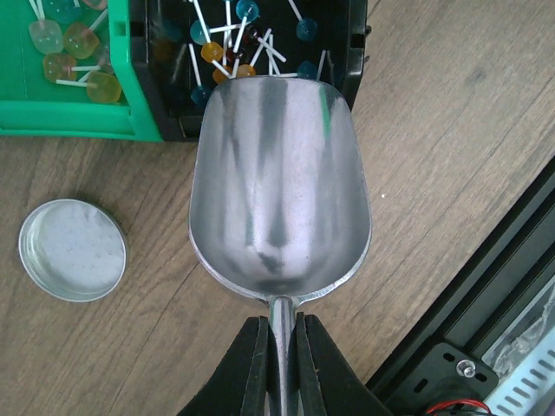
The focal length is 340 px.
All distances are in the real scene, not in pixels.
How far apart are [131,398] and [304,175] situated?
307 millimetres

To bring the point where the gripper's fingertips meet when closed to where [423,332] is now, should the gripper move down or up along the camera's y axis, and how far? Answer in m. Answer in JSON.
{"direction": "down", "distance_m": 0.070}

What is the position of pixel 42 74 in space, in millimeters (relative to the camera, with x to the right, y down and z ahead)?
(-174, -100, 244)

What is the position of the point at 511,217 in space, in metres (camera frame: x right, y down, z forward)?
(0.185, 0.005, 0.270)

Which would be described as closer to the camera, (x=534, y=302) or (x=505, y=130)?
(x=505, y=130)

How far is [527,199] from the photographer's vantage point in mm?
266

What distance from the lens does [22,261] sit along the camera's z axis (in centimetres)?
26.9

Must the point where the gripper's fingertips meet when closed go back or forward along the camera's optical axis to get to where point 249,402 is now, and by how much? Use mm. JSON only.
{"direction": "back", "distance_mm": 37}

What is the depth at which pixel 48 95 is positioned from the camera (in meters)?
0.245

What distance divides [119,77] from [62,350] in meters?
0.252

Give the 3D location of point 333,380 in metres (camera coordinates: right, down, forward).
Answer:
(0.009, 0.030, 0.060)

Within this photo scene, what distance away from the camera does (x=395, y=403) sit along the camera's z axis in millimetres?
295

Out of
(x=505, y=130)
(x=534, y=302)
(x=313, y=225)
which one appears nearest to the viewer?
(x=313, y=225)

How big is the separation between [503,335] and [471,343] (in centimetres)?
2.7

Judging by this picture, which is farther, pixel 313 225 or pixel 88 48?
pixel 88 48

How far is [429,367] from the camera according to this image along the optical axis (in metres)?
0.291

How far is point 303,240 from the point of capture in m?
0.100

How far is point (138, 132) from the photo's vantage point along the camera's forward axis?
0.219m

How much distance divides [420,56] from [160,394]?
0.356 metres

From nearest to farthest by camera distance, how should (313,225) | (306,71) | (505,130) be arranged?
(313,225) → (306,71) → (505,130)

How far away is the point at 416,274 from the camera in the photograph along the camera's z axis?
280mm

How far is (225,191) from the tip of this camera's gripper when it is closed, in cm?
4.6

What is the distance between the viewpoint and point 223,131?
116 millimetres

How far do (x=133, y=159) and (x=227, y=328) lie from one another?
160 millimetres

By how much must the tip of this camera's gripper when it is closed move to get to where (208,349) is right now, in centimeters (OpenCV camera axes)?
(-6.4, 8.7, 20.2)

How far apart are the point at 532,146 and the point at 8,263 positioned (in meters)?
0.433
